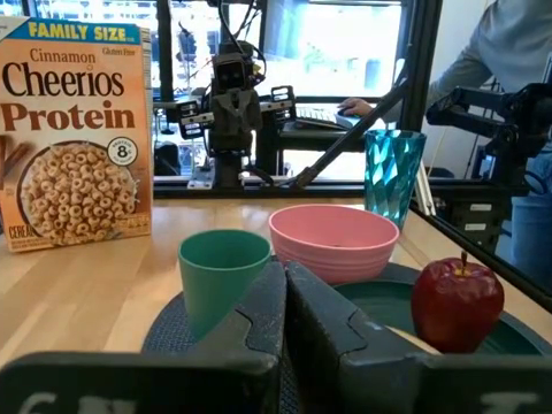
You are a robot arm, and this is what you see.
What's the camera depth reading for pixel [117, 61]? (in metres) Round it.
The camera is 0.50 meters from pixel [117, 61].

Report the point-to-point distance between pixel [461, 148] and pixel [117, 61]. (in metres) Round it.
The distance is about 3.66 meters.

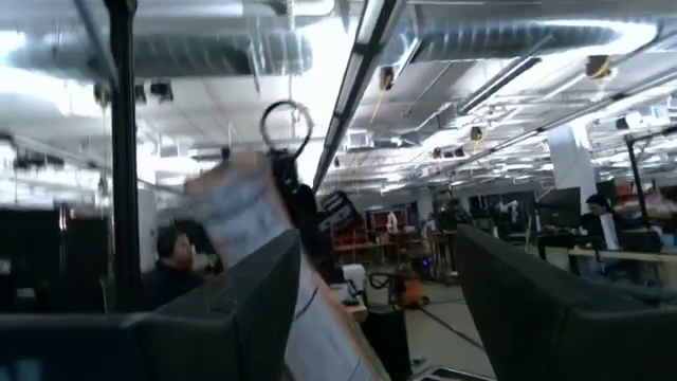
What's the camera depth reading for pixel [652, 115]? (in metres) Round it.
The camera is 4.04 meters from pixel [652, 115].

Report the point-to-point distance between pixel [281, 243] and pixel [85, 189]. (in metres) Round it.
The distance is about 4.94 meters.

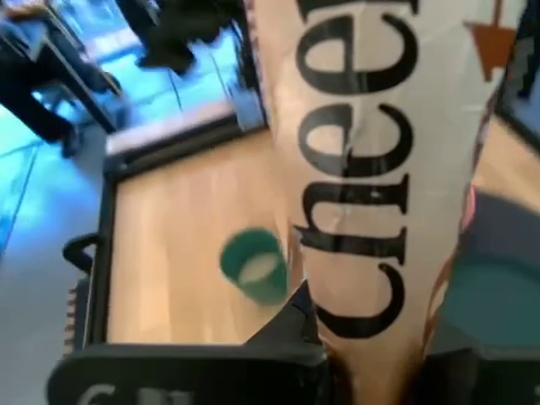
What's the camera depth reading for pixel [522, 332]? (in metres) Round it.
The camera is 0.39 meters from pixel [522, 332].

Report the point-to-point distance between pixel [249, 200] and pixel [29, 179]. (in metres) Round it.
The distance is about 2.53 meters.

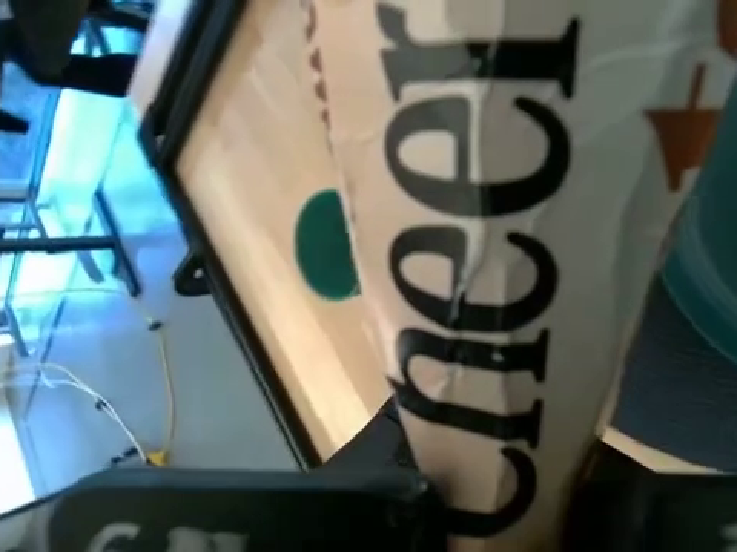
What's the camera depth reading for pixel [723, 417]? (in metres) Round it.
The camera is 0.28 meters from pixel [723, 417].

Report the point-to-point distance between pixel [723, 417] and pixel [587, 359]. (in metres) Round it.
The distance is about 0.30 meters.

